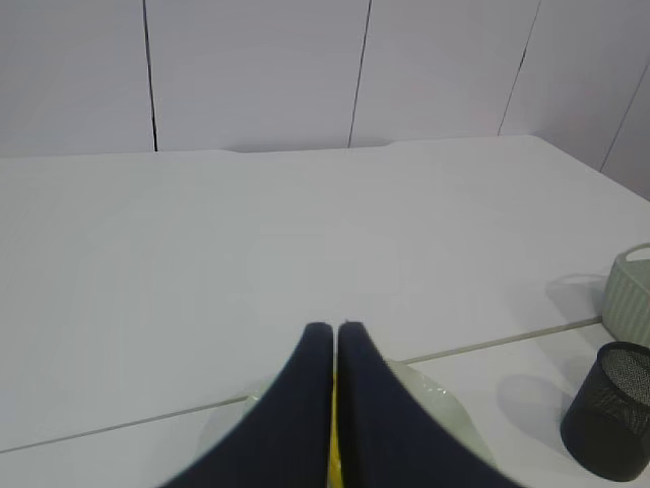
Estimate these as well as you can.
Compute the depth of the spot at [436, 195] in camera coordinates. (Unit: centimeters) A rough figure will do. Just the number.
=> 94
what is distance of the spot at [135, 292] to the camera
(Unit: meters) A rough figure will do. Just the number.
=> 0.63
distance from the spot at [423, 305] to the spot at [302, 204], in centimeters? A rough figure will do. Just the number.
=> 29
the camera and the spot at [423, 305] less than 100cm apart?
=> Yep
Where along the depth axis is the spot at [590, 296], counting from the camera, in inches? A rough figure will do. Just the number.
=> 29
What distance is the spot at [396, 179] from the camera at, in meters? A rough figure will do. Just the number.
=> 0.98
